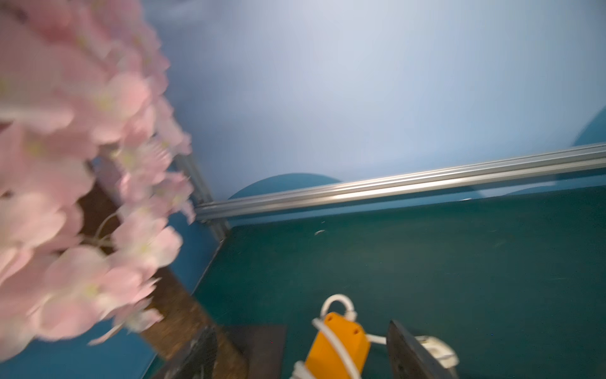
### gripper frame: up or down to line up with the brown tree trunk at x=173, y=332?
Down.

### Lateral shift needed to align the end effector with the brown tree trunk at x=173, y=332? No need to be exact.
Left by 12 cm.

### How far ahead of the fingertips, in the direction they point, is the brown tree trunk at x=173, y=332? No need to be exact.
7 cm.

